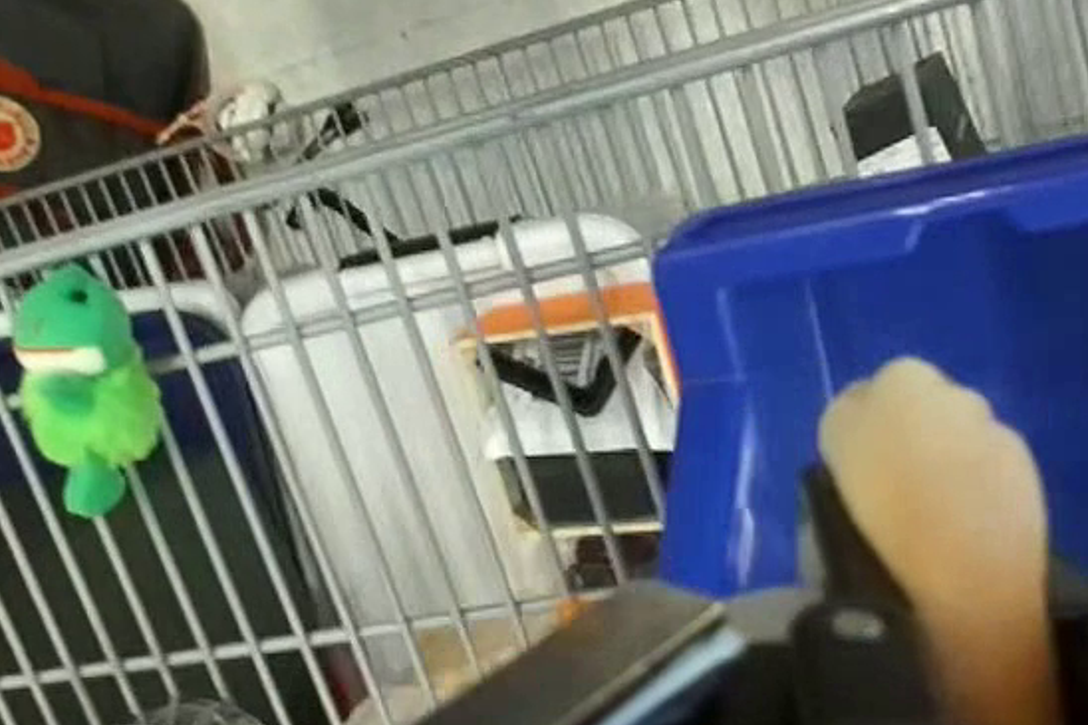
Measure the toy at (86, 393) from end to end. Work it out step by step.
Actual size ≈ 7.1 cm
Endpoints: (42, 280), (125, 490)
Size in the image = √((125 - 42)² + (490 - 280)²) = 226 px
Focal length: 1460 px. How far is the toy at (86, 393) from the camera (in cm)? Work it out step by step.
Depth = focal length × actual size / size in the image = 1460 × 7.1 / 226 = 45.9 cm
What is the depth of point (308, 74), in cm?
113.6
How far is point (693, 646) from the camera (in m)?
0.119
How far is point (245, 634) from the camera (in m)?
0.495
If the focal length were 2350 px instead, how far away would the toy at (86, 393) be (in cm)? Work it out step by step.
Depth = focal length × actual size / size in the image = 2350 × 7.1 / 226 = 73.8 cm
